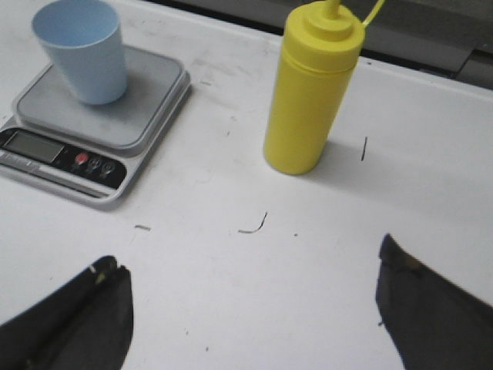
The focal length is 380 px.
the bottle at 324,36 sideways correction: 5.4cm right.
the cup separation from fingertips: 35.3cm.
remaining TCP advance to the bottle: 19.6cm.
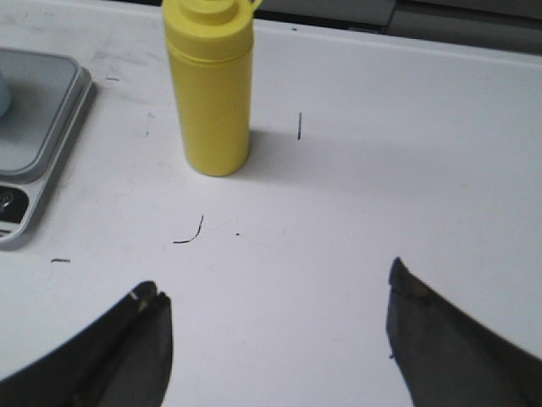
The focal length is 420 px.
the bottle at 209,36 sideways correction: 4.2cm left.
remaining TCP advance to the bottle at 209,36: 18.6cm.
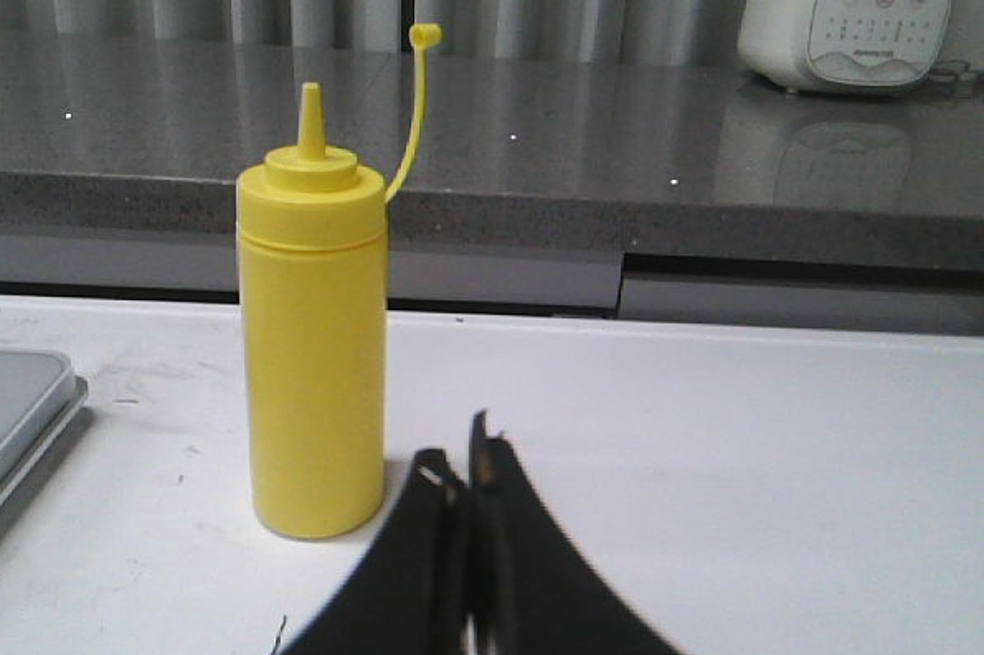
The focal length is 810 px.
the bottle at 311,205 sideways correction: 5.8cm left.
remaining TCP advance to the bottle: 20.5cm.
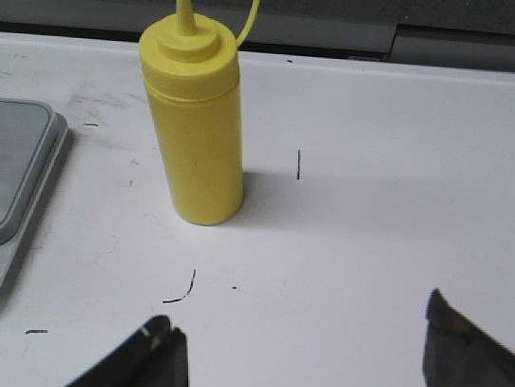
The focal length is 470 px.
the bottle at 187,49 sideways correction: 6.7cm left.
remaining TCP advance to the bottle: 19.4cm.
